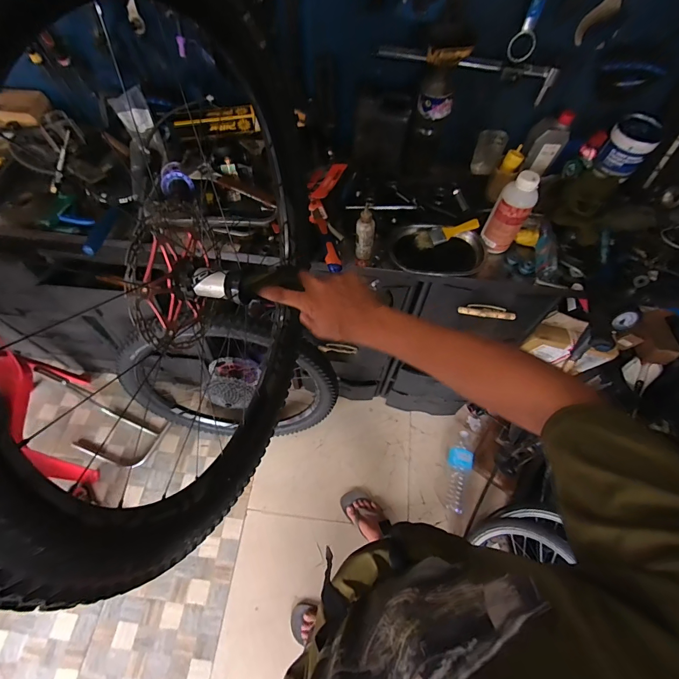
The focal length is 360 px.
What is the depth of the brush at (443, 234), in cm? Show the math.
Edges: (414, 242), (479, 226)
True size across the view: about 15.8 cm
Size in pixels = sqrt((479 - 414)^2 + (242 - 226)^2) = 67 px
Depth = focal length * true size / size in pixels = 360 * 15.8 / 67 = 84.9 cm
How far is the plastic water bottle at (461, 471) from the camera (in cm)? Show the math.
Edges: (464, 429), (456, 515)
True size across the view: about 33.3 cm
Size in pixels = sqrt((464 - 456)^2 + (515 - 429)^2) = 86 px
Depth = focal length * true size / size in pixels = 360 * 33.3 / 86 = 139.4 cm
